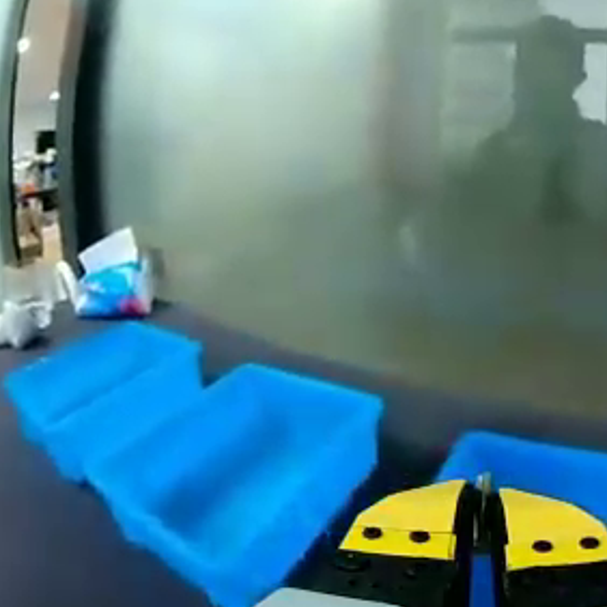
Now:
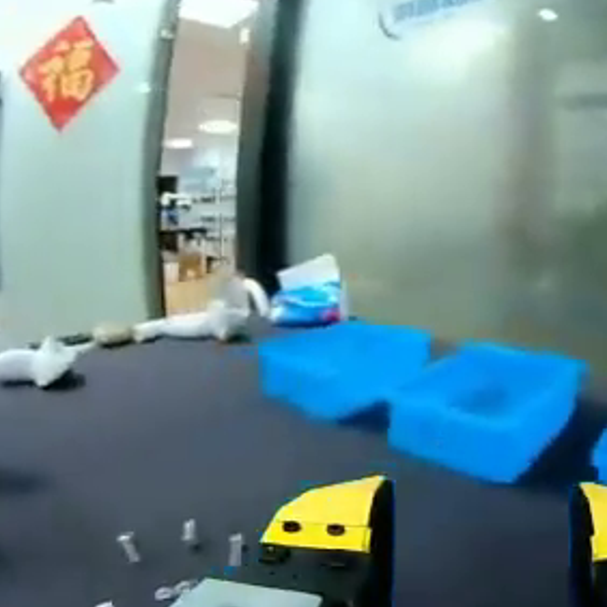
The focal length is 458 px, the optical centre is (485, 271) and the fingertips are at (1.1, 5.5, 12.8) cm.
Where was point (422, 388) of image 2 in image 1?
[171, 441]
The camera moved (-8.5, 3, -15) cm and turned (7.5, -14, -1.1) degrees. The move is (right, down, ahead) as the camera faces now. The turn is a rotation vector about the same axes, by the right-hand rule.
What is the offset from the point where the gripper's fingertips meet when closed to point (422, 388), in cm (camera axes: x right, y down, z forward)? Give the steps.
Match in image 1: (171, 441)
Lens distortion: too large to triangulate
Estimated depth ≈ 37.9 cm
Right of the camera ≈ -5.4 cm
Down from the camera ≈ 10.0 cm
Offset = (right, down, depth) - fingertips = (-5.4, 10.0, 37.9) - (1.1, 5.5, 12.8) = (-6.5, 4.5, 25.1) cm
Between the fingers? no
